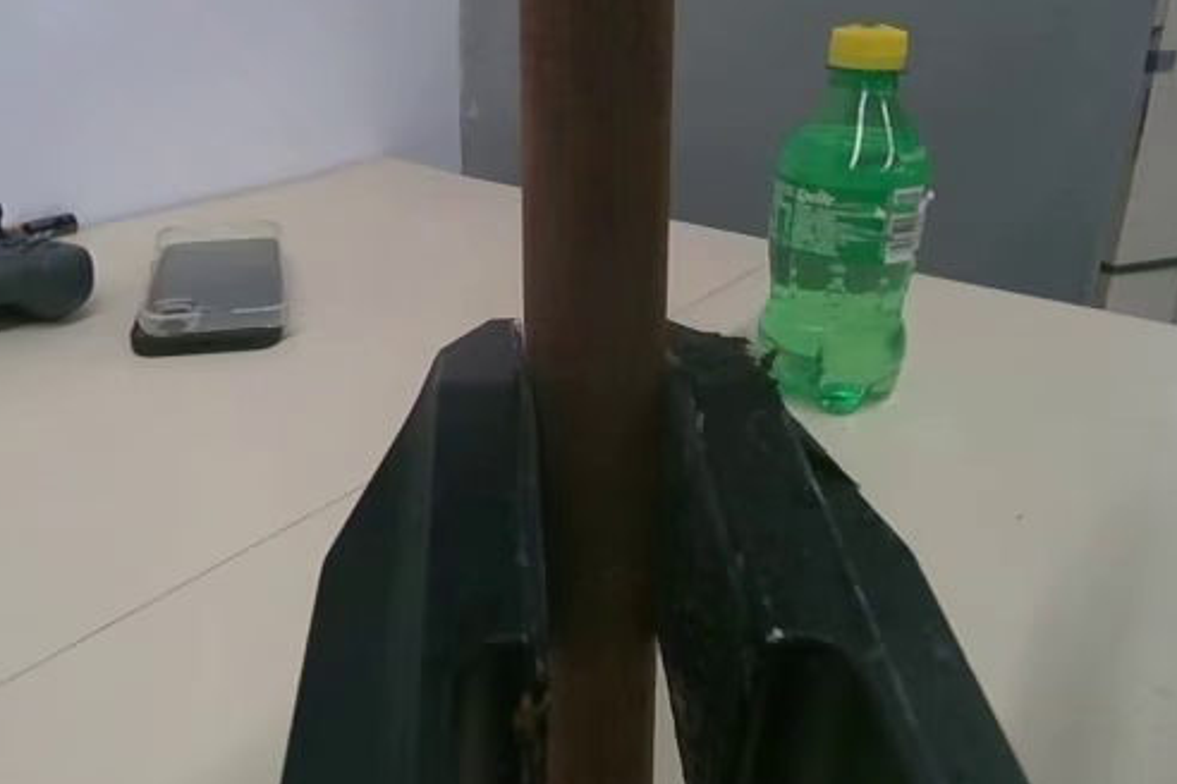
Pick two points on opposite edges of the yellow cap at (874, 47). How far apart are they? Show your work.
Real size: about 2.8 cm
Opposite edges: (831, 47), (907, 47)
Size in pixels = 907 - 831 = 76 px
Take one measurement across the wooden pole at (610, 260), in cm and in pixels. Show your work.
Real size: about 1.2 cm
Opposite edges: (525, 260), (663, 260)
Size in pixels = 663 - 525 = 138 px
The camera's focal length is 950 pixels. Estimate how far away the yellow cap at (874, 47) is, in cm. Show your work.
Distance from the camera = focal length * real size / size in pixels = 950 * 2.8 / 76 = 35.0 cm
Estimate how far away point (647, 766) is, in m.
0.089
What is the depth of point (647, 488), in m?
0.080
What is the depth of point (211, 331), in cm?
48.5
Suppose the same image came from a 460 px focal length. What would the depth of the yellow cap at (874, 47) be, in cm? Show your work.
Distance from the camera = focal length * real size / size in pixels = 460 * 2.8 / 76 = 16.9 cm
